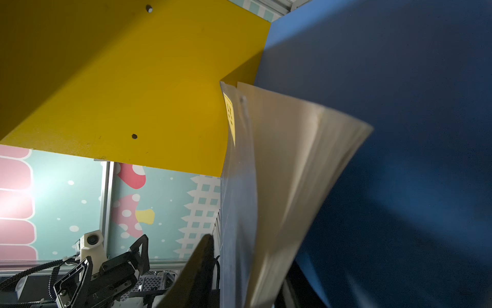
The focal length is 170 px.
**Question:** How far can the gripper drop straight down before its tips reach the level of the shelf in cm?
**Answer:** 4.0cm.

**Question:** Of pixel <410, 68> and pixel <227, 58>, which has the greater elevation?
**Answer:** Pixel <227, 58>.

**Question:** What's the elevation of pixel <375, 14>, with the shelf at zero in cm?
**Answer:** 0.0cm.

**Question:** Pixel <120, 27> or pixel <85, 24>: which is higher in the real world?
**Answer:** Pixel <85, 24>.

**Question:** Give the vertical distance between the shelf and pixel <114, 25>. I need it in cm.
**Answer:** 15.7cm.

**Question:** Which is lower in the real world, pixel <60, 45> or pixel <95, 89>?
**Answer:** Pixel <95, 89>.

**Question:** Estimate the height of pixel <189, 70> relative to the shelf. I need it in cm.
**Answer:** 8.3cm.

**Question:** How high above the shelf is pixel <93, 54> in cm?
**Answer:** 17.5cm.

